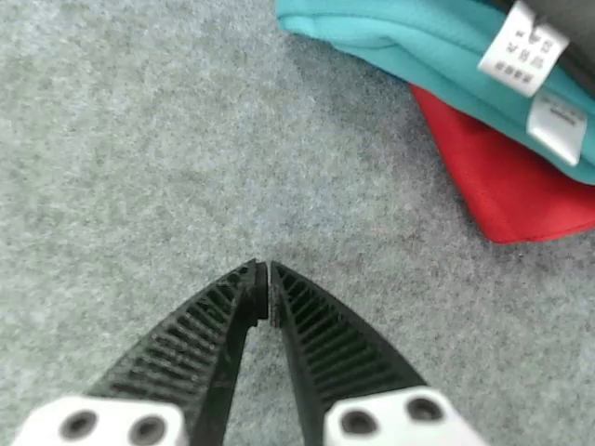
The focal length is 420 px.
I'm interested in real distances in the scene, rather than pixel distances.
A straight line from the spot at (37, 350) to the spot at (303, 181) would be 0.095 m long.
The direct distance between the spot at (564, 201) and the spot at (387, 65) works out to 0.064 m.
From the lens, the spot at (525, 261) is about 0.148 m away.
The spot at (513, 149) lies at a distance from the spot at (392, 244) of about 0.046 m.
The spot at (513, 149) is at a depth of 0.125 m.
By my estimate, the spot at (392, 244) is 0.141 m from the camera.
